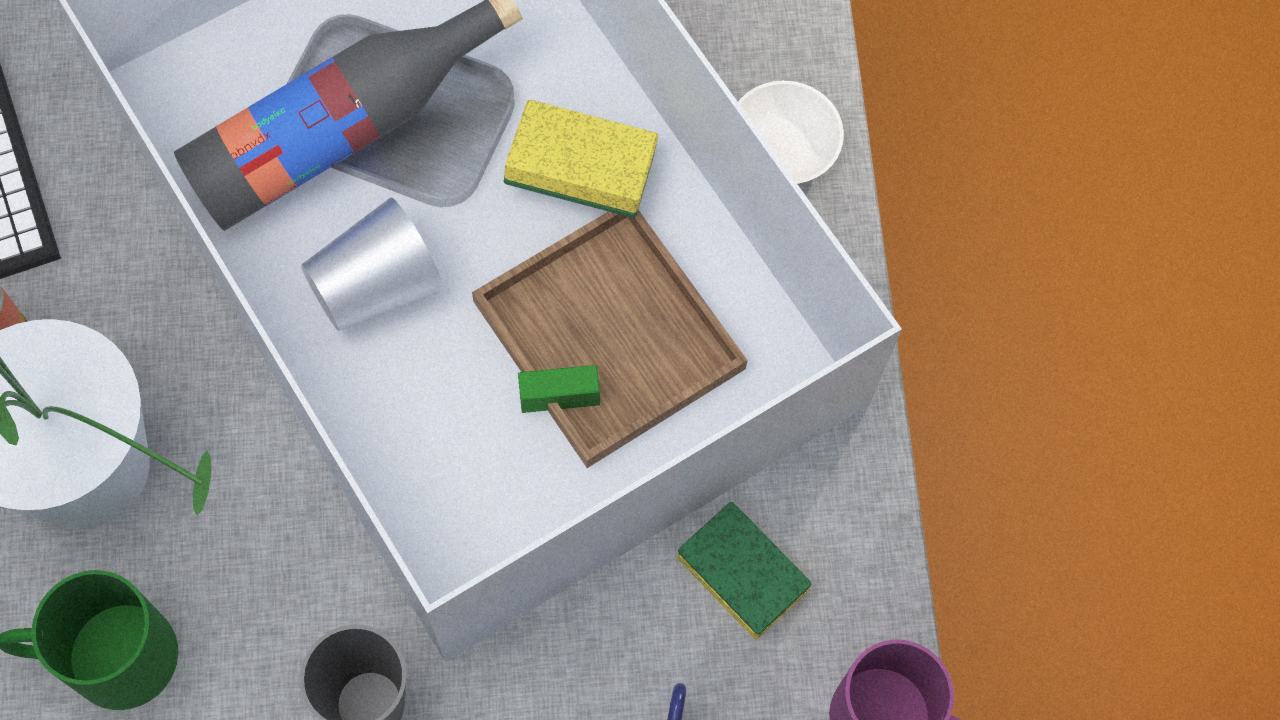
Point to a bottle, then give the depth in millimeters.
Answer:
(330,112), 1520 millimeters

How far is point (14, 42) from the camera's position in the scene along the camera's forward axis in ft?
5.384

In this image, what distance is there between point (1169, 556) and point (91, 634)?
1.323 meters

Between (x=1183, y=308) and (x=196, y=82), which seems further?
(x=1183, y=308)

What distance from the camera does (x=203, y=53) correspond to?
163.8 cm

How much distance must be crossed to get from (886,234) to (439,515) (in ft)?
3.444

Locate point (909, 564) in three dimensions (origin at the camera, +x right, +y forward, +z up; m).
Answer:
(0.214, 1.498, -0.162)

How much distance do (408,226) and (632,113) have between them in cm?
24.7

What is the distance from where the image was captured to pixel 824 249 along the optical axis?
4.697ft

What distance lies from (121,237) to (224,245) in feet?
0.286

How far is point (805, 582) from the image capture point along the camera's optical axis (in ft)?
4.808

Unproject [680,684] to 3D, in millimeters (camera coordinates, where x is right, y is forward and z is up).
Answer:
(30, 1383, -237)

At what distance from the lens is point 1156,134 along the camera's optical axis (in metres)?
2.453

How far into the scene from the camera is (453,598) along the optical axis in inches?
51.52

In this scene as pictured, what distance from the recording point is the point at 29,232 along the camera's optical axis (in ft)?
5.119

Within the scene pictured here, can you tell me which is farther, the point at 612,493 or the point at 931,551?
the point at 931,551

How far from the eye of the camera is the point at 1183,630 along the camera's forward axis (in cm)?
222.4

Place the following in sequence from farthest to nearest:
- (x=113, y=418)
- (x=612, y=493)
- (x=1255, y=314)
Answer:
(x=1255, y=314) > (x=612, y=493) > (x=113, y=418)
